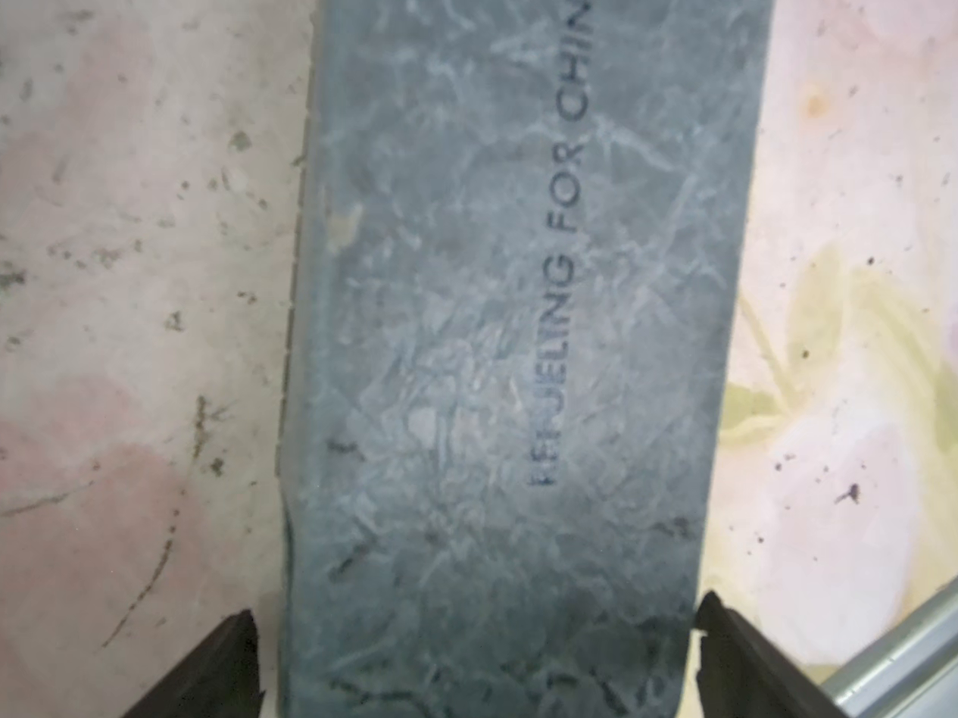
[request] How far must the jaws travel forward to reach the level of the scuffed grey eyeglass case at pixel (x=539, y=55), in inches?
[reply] 0.5 in.
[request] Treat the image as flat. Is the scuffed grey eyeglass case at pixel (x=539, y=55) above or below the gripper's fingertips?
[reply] Above.
